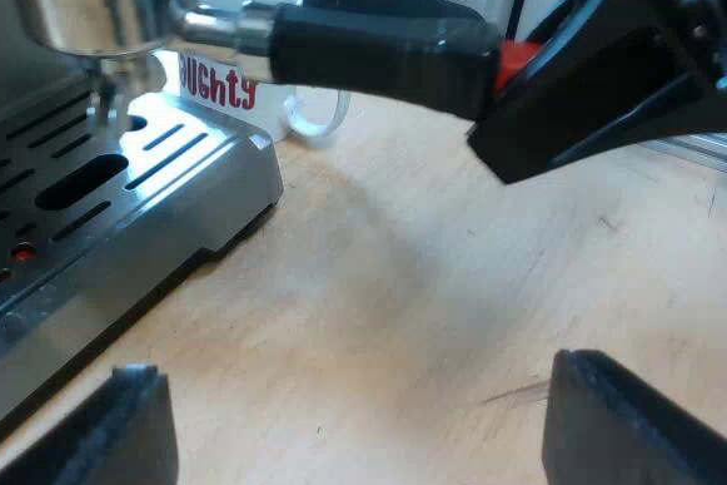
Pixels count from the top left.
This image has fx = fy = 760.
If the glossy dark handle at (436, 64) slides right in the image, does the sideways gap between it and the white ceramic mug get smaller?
no
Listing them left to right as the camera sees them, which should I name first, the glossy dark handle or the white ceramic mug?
the white ceramic mug
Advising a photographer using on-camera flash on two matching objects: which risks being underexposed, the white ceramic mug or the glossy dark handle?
the white ceramic mug
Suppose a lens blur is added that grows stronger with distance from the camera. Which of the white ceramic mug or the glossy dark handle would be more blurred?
the white ceramic mug
